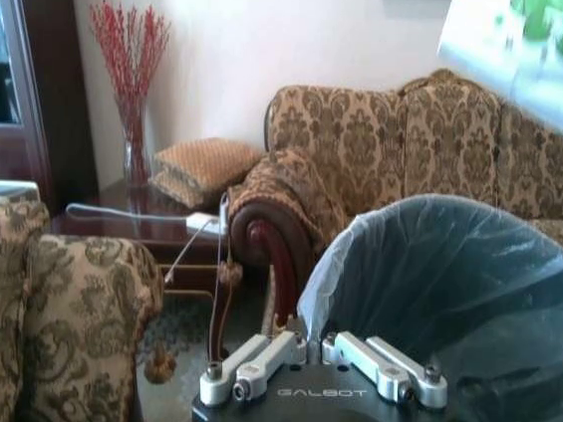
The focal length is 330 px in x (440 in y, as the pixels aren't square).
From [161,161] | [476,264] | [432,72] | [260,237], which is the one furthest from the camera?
[432,72]

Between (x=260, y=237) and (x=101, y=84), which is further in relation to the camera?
(x=101, y=84)

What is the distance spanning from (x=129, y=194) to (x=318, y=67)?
124.4cm

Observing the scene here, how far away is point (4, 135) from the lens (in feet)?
5.693

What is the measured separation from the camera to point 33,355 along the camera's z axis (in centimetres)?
71.6

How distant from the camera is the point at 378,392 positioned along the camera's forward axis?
12.7 cm

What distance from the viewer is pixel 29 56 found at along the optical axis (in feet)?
5.414

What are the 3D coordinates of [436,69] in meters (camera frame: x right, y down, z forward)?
(0.952, -0.652, 1.944)

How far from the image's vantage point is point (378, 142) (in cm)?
178.0

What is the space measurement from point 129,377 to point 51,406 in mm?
158

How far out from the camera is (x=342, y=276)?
20.3cm

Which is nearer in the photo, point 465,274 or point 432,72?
point 465,274

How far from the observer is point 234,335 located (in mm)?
1486

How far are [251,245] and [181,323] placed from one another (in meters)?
0.746

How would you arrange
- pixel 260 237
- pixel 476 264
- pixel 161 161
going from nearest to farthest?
1. pixel 476 264
2. pixel 260 237
3. pixel 161 161

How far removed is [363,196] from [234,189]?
29.89 inches

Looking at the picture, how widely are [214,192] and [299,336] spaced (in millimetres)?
1458

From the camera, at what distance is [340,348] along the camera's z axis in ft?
0.517

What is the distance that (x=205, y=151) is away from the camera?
1.719 metres

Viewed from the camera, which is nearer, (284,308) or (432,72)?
(284,308)

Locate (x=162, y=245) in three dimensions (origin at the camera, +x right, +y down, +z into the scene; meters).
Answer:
(-0.492, 0.107, 1.366)

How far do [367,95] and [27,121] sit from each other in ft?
5.844

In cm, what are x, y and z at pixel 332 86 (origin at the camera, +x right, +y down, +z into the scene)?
(32.1, -58.9, 202.7)
